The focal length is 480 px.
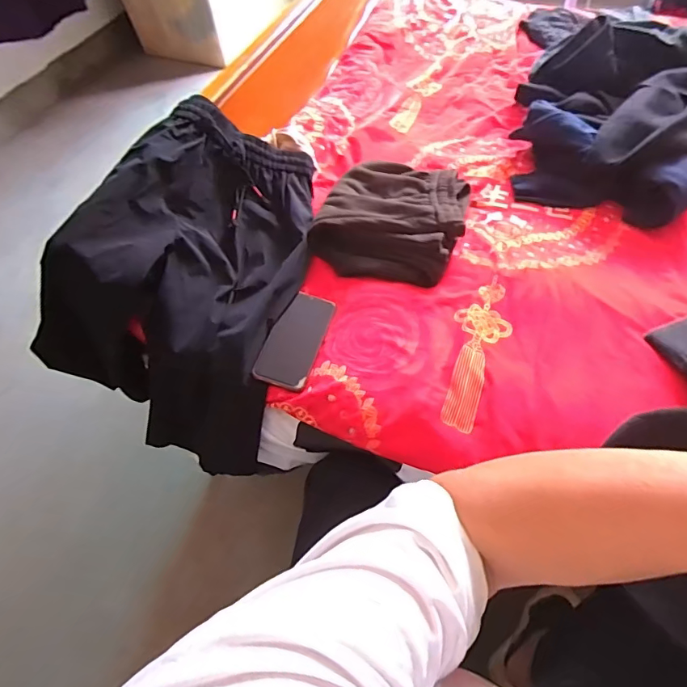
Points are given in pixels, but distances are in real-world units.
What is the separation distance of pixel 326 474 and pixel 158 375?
0.282 meters

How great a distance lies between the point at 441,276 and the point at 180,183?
419mm

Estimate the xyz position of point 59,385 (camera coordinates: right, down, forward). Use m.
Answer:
(-0.721, 0.108, 1.213)

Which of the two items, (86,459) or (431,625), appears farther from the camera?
(86,459)

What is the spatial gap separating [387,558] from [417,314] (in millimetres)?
483

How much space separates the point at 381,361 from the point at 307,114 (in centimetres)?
63.7

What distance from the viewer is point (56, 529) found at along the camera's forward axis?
48.47 inches

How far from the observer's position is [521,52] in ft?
3.803

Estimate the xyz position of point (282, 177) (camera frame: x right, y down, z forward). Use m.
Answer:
(-0.101, -0.276, 0.795)

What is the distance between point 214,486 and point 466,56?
4.037ft

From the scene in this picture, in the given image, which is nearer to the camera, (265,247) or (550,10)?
(265,247)

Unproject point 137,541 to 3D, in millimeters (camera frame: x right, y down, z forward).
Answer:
(-521, 503, 1212)

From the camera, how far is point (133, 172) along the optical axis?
65.1 cm

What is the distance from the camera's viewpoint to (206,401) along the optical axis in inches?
26.83

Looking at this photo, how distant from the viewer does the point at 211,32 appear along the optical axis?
2.112 meters

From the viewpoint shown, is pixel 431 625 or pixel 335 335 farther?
pixel 335 335

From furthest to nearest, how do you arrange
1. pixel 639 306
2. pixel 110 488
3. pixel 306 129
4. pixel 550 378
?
1. pixel 110 488
2. pixel 306 129
3. pixel 639 306
4. pixel 550 378

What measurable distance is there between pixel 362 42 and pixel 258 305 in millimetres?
854

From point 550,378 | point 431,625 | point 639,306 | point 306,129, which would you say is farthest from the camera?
point 306,129

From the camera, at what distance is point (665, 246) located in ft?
2.653

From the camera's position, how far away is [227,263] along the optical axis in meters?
0.721

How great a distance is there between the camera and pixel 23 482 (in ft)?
4.166

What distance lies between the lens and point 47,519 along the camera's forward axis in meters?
1.237
